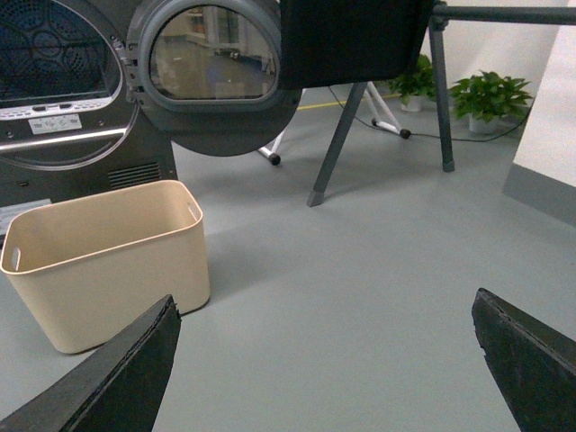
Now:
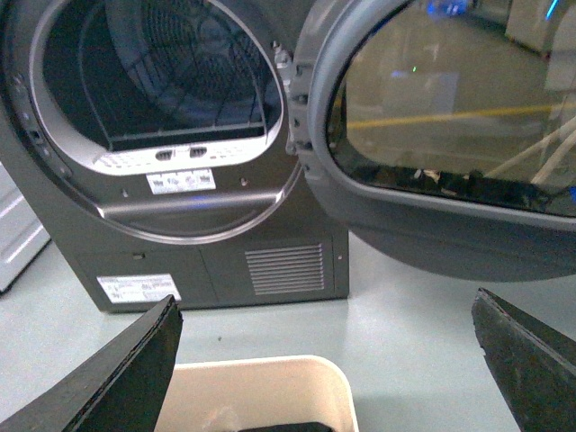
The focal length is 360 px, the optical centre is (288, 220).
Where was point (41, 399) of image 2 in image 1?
on the gripper
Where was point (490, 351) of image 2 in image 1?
on the gripper
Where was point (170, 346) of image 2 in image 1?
on the gripper
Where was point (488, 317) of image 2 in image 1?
on the gripper
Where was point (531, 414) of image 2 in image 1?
on the gripper
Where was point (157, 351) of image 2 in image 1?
on the gripper
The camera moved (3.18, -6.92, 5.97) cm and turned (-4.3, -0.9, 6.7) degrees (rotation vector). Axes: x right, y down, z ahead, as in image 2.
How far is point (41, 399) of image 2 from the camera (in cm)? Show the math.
Same point in image 1: it moves with the camera, so can't triangulate
Estimated depth ~ 6.2 cm
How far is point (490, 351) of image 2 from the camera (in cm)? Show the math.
Same point in image 1: it moves with the camera, so can't triangulate
Estimated depth ~ 9.0 cm
